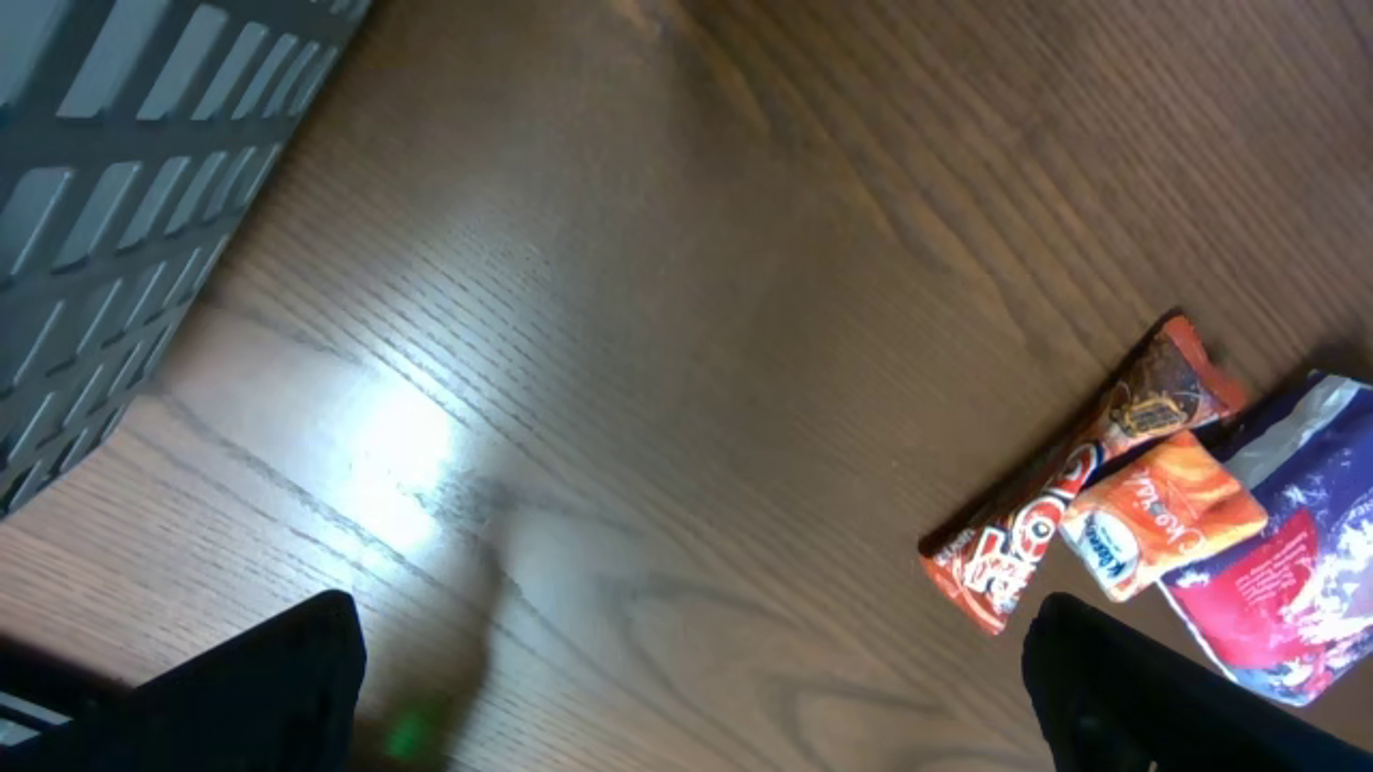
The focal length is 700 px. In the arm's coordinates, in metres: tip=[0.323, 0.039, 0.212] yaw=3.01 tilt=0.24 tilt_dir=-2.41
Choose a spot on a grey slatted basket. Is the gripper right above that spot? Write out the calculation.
Grey slatted basket: at (159, 88)
Going straight down, the gripper lands at: (610, 325)
Offset right in the image: about -0.094 m
Offset up in the image: about 0.076 m
Image right, in the arm's axes = (cos(yaw), sin(yaw)) = (cos(3.01), sin(3.01)) = (-0.991, 0.131)
Image up, in the arm's axes = (-sin(yaw), cos(yaw)) = (-0.131, -0.991)
Move = offset right * image right + offset up * image up = -0.094 * (-0.991, 0.131) + 0.076 * (-0.131, -0.991) = (0.083, -0.088) m
Target = tip + move = (0.323, 0.039) + (0.083, -0.088) = (0.406, -0.049) m
Length of the move = sqrt(0.083^2 + (-0.088)^2) = 0.121 m
Lined up (within 0.02 m)? 0.121 >= 0.02, so no
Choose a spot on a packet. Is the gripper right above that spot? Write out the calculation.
Packet: at (1165, 395)
Going straight down, the gripper lands at: (610, 325)
Offset right in the image: about 0.257 m
Offset up in the image: about -0.031 m
Image right, in the arm's axes = (cos(yaw), sin(yaw)) = (cos(3.01), sin(3.01)) = (-0.991, 0.131)
Image up, in the arm's axes = (-sin(yaw), cos(yaw)) = (-0.131, -0.991)
Move = offset right * image right + offset up * image up = 0.257 * (-0.991, 0.131) + (-0.031) * (-0.131, -0.991) = (-0.251, 0.064) m
Target = tip + move = (0.323, 0.039) + (-0.251, 0.064) = (0.072, 0.103) m
Length of the move = sqrt((-0.251)^2 + 0.064^2) = 0.259 m
Lined up (within 0.02 m)? 0.259 >= 0.02, so no
